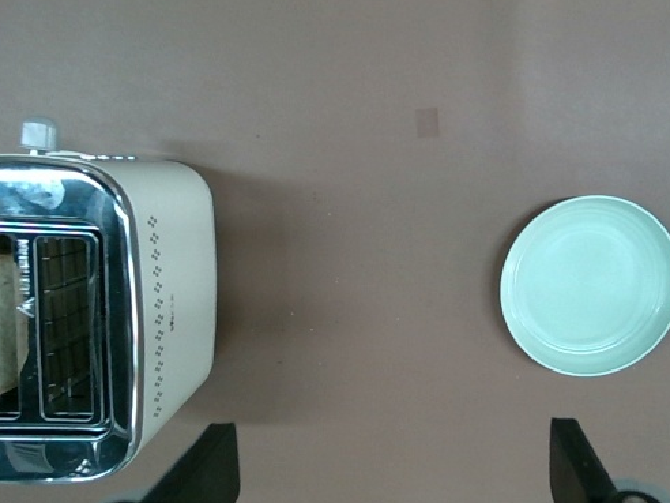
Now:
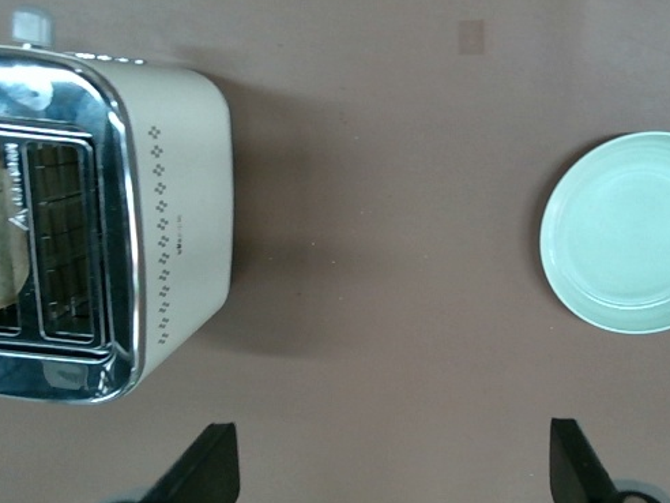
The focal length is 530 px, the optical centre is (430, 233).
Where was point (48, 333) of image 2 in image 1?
[47, 414]
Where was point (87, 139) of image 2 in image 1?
[95, 231]
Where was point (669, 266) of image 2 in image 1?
[616, 312]
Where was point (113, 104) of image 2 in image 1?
[118, 198]
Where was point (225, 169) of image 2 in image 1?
[209, 249]
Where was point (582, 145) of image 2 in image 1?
[530, 210]
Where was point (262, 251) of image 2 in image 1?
[243, 323]
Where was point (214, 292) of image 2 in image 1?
[200, 364]
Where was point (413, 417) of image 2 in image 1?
[394, 475]
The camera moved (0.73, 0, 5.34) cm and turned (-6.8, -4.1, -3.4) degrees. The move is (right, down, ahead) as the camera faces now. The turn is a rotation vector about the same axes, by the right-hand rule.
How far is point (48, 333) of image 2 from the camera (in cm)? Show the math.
Match in image 1: (47, 414)
Lens distortion: small
Corrected for the turn = (47, 414) rotated by (6.8, 4.1, 3.4) degrees = (105, 320)
Shift in x = 105 − 48 = 57 px
Pixels from centre = 105 − 430 = -325 px
Depth = (focal length × move right − pixels from centre × move ahead) / shift = (530 × 0.73 − (-325) × 5.34) / 57 = (386.9 − (-1735.5)) / 57 = 2122.4 / 57 = 37.2 cm
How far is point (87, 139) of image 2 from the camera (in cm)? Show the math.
Match in image 1: (95, 231)
Lens distortion: small
Corrected for the turn = (95, 231) rotated by (6.8, 4.1, 3.4) degrees = (146, 151)
Shift in x = 146 − 87 = 59 px
Pixels from centre = 146 − 430 = -284 px
Depth = (focal length × move right − pixels from centre × move ahead) / shift = (530 × 0.73 − (-284) × 5.34) / 59 = (386.9 − (-1516.56)) / 59 = 1903.46 / 59 = 32.3 cm
